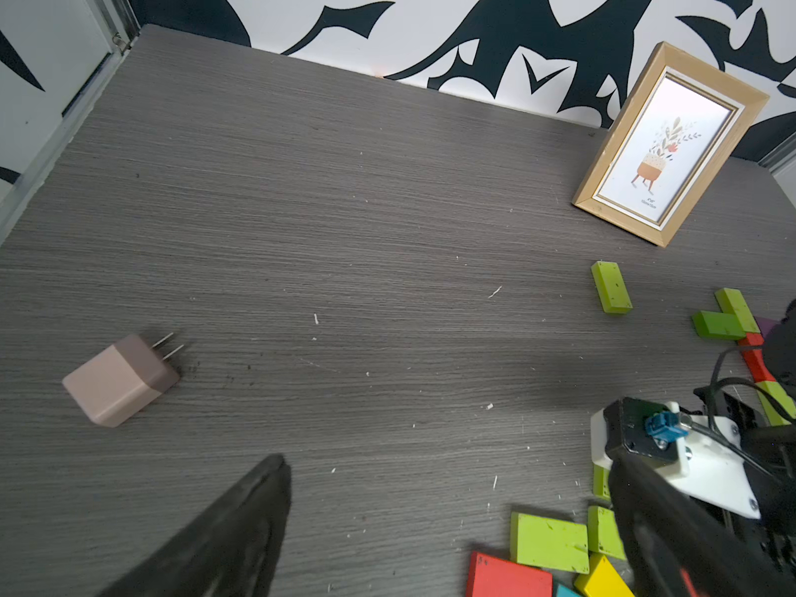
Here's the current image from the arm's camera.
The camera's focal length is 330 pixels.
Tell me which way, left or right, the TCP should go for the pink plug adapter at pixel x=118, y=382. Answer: left
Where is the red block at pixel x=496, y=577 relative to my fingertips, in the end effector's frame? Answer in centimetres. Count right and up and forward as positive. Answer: 3.6, -18.8, 6.0
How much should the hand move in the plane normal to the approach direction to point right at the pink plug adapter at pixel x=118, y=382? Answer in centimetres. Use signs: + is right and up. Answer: -21.8, -6.6
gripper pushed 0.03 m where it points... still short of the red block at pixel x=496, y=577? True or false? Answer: True
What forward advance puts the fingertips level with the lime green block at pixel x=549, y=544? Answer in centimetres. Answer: 8.0
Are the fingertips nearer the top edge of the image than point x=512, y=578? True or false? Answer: True
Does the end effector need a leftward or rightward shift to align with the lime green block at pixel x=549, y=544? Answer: right
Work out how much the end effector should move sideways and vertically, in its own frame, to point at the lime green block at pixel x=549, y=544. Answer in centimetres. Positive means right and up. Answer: 7.9, -18.8
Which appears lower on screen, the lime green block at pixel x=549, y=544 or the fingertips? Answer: The lime green block at pixel x=549, y=544
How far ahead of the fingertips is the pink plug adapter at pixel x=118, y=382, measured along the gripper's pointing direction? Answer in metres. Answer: 0.110
